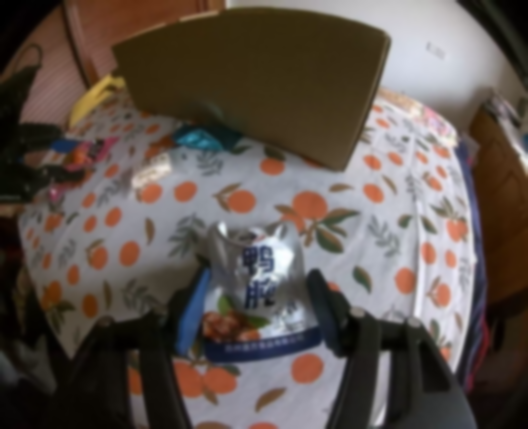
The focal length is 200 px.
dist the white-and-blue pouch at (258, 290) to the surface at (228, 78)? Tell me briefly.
Somewhere around 15.6 centimeters.
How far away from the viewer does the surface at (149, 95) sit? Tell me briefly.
Close to 19.5 centimeters.
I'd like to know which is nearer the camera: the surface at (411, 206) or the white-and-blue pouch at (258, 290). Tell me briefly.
The closer one is the white-and-blue pouch at (258, 290).
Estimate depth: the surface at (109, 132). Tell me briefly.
Looks like 21.8 centimeters.
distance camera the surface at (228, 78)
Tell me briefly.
I'd say 13.5 centimeters.
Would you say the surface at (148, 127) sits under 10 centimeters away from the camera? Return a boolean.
False
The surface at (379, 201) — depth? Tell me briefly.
It's 15.1 centimeters away.
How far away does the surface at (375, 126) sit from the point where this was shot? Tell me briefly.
Depth: 20.6 centimeters.
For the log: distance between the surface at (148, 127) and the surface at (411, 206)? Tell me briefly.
That's roughly 30.4 centimeters.
